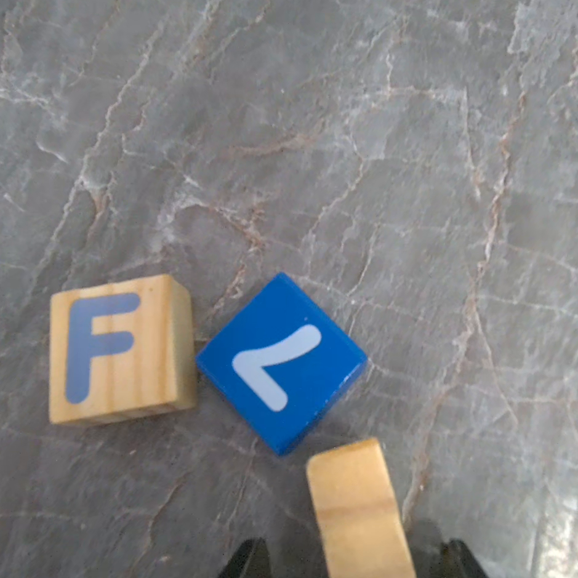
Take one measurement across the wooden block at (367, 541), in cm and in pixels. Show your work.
True span: about 1.7 cm
Opposite edges: (324, 551), (403, 533)
Span in the image = sqrt((403 - 324)^2 + (551 - 533)^2) = 81 px
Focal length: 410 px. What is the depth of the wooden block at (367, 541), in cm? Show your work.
Distance = focal length * true span / span in the image = 410 * 1.7 / 81 = 8.6 cm
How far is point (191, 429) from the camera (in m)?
0.106
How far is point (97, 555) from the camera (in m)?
0.100
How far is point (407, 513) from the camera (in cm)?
10.1
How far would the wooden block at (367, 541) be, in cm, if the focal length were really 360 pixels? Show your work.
Distance = focal length * true span / span in the image = 360 * 1.7 / 81 = 7.6 cm
